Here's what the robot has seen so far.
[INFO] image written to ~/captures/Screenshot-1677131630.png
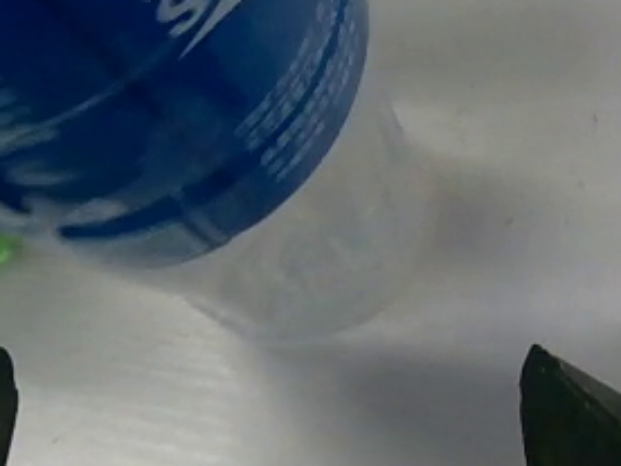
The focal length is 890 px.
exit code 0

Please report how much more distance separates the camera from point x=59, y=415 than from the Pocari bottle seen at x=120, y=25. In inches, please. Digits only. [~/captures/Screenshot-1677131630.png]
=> 5.9
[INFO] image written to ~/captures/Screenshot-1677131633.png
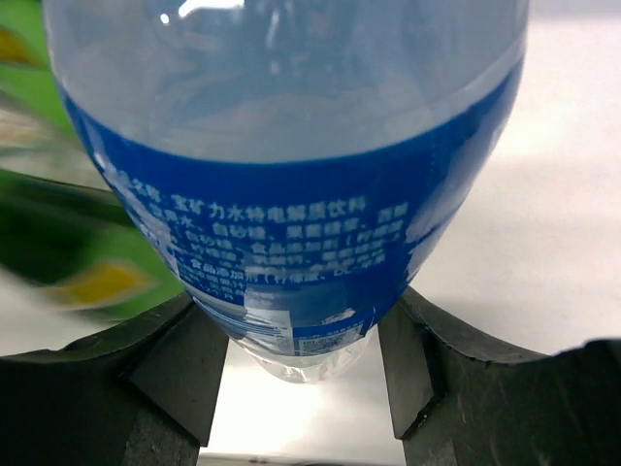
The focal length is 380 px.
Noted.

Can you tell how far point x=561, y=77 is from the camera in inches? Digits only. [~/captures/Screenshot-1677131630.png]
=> 8.6
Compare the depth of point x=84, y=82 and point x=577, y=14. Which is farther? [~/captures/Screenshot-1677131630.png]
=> point x=577, y=14
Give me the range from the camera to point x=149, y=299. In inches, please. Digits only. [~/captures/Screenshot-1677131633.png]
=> 7.1
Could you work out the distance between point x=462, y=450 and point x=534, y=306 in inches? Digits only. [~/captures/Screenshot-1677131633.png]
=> 8.0
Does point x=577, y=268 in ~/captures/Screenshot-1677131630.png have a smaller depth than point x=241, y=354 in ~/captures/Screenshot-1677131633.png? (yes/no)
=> Yes
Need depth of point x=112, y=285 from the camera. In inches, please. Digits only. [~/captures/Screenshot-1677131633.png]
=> 6.2
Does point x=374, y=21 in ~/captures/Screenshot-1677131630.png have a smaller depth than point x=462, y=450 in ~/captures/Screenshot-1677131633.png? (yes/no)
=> No
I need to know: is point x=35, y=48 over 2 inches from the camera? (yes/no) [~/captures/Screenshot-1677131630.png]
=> Yes
